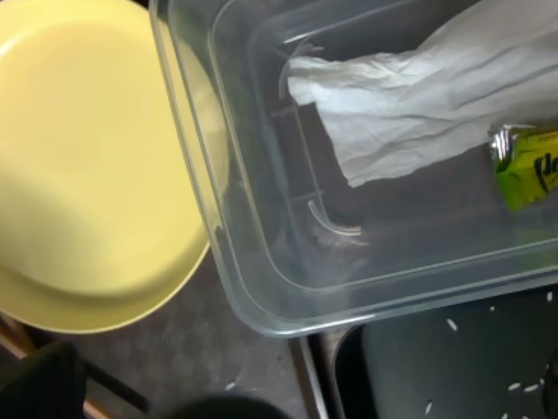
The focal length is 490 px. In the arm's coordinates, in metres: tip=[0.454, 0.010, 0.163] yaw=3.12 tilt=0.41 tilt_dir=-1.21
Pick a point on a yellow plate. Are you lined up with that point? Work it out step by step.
Yellow plate: at (55, 184)
Where the gripper would land: (344, 296)
Offset right in the image ≈ -0.176 m
Offset up in the image ≈ 0.037 m
Image right, in the arm's axes = (cos(yaw), sin(yaw)) = (cos(3.12), sin(3.12)) = (-1.000, 0.022)
Image up, in the arm's axes = (-sin(yaw), cos(yaw)) = (-0.022, -1.000)
Move = offset right × image right + offset up × image up = -0.176 × (-1.000, 0.022) + 0.037 × (-0.022, -1.000) = (0.175, -0.041) m
Target = tip + move = (0.454, 0.010) + (0.175, -0.041) = (0.629, -0.031) m
Length of the move = √(0.175² + (-0.041)²) = 0.180 m
Lined up (within 0.02 m)? 0.180 ≥ 0.02, so no
